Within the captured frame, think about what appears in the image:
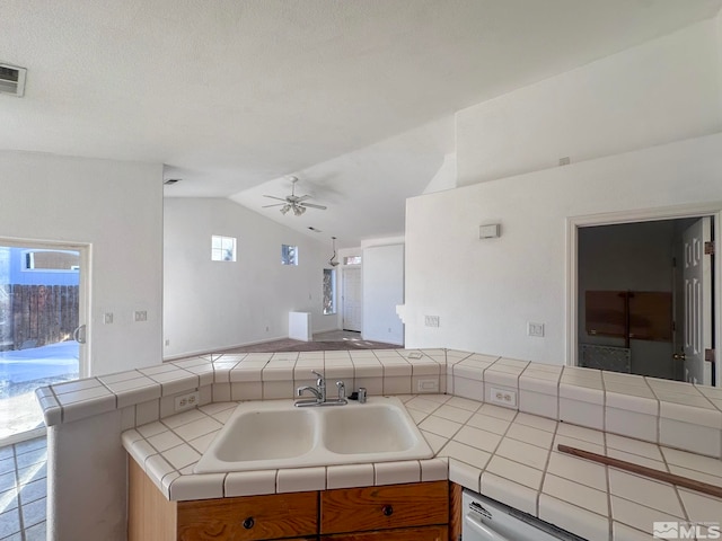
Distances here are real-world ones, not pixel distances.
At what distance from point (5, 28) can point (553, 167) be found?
3379 mm

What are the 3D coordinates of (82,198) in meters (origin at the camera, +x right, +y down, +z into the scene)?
(-2.74, -0.70, 3.04)

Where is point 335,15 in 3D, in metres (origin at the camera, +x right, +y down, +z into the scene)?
(-0.13, -1.31, 1.58)

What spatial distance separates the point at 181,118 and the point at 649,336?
5.21 m

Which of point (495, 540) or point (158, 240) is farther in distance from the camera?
point (158, 240)

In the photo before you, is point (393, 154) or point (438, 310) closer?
point (438, 310)

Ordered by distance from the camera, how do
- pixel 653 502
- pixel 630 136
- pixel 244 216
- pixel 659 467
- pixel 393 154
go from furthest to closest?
pixel 244 216 > pixel 393 154 > pixel 630 136 > pixel 659 467 > pixel 653 502

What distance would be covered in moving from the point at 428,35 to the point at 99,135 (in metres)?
2.80

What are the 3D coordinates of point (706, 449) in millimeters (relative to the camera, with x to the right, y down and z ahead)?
(1087, 562, 971)

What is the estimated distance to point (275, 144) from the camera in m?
3.29

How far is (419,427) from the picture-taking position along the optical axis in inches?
45.8

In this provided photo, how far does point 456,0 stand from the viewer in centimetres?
154

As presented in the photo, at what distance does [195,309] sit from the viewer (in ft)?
19.0

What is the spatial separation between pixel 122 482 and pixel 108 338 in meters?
2.59

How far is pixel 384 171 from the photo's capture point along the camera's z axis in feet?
14.7

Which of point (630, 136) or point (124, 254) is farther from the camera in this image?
point (124, 254)

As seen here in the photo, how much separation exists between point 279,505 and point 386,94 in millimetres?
2564

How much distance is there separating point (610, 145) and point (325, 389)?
2523 millimetres

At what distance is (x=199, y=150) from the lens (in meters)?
3.26

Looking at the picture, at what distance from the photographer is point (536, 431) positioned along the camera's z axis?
114 centimetres

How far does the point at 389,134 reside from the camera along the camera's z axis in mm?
3271

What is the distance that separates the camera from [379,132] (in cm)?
316

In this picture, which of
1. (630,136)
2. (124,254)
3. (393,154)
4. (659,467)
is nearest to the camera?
(659,467)
